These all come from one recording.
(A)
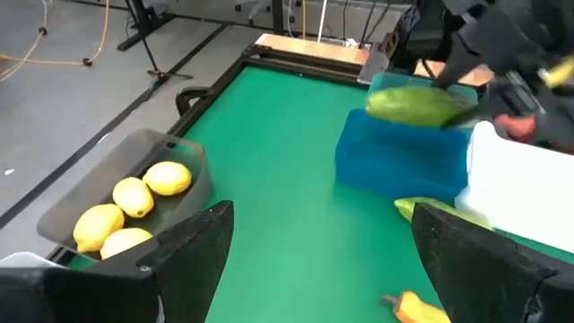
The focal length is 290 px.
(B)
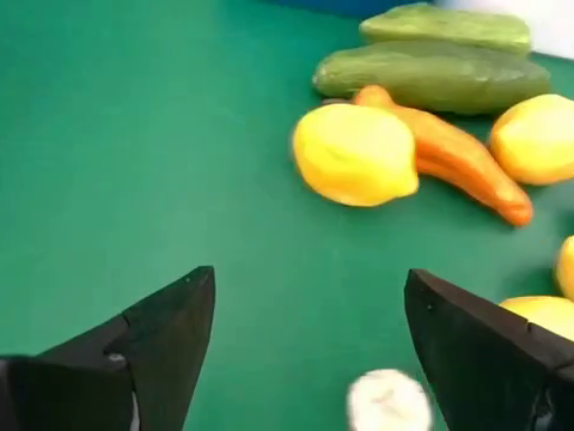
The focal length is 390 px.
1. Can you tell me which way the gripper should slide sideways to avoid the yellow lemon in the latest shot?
Left
